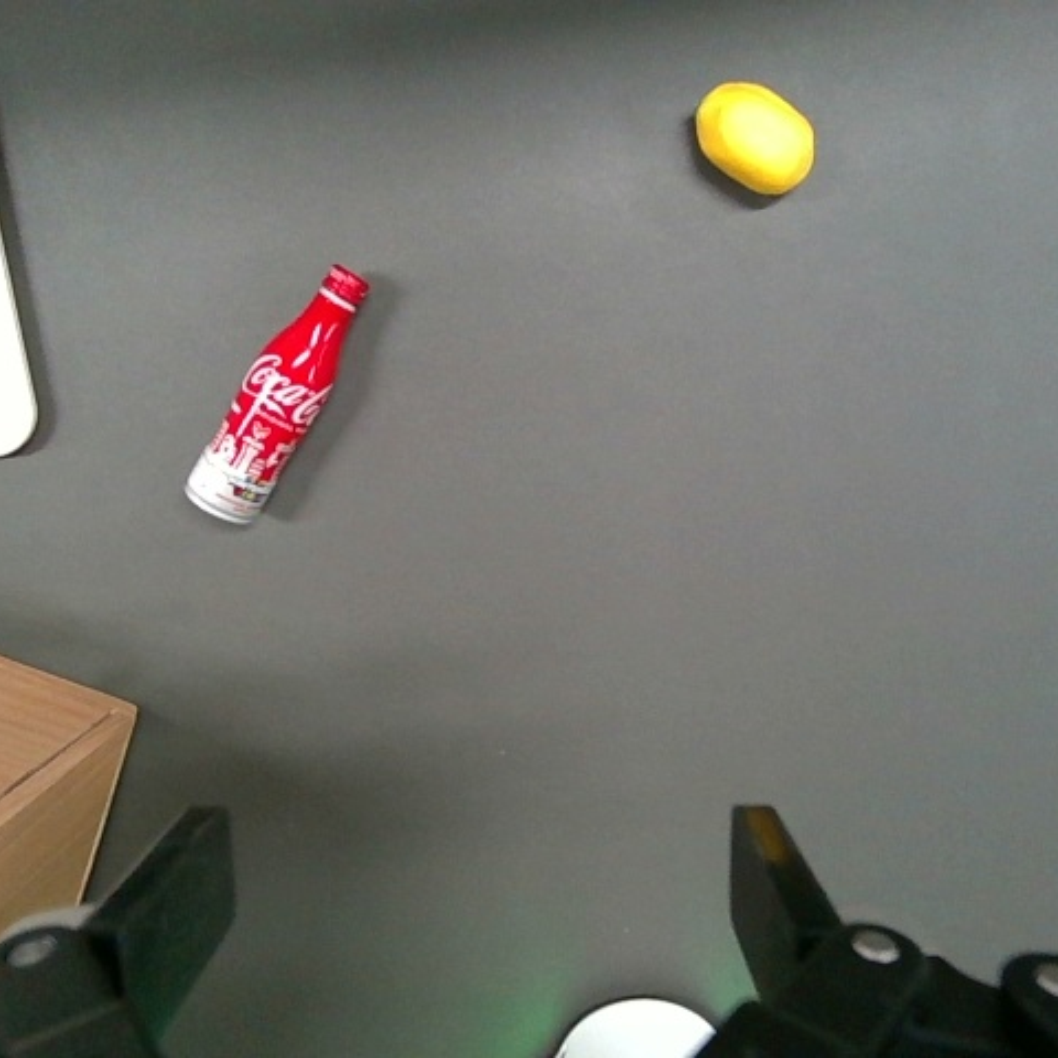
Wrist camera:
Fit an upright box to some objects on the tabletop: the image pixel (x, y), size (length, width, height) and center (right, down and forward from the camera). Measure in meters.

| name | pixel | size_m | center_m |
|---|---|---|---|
| red coca-cola bottle | [292, 378] | [0.189, 0.052, 0.045] | [-0.168, -0.092, 0.589] |

